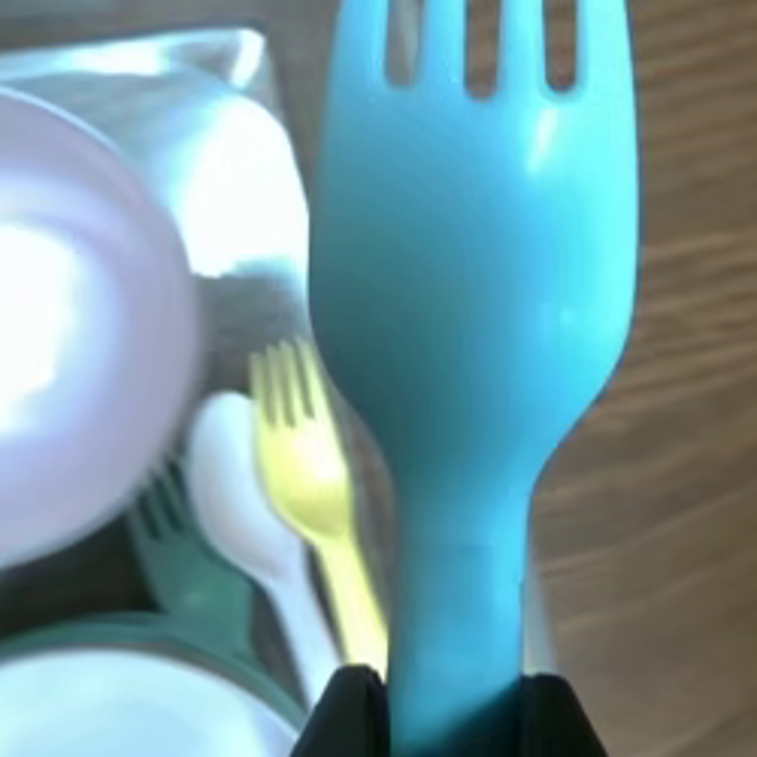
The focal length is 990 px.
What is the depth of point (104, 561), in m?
0.275
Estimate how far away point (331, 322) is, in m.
0.093
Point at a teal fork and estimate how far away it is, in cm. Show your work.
Pixel: (476, 246)
Edges: (328, 363), (613, 363)
Size in the image = 613 − 328 = 285 px
True size ≈ 2.7 cm
Distance = focal length × true size / size in the image = 990 × 2.7 / 285 = 9.4 cm
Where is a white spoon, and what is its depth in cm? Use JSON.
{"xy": [249, 531], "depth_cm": 27.7}
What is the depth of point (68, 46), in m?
0.266
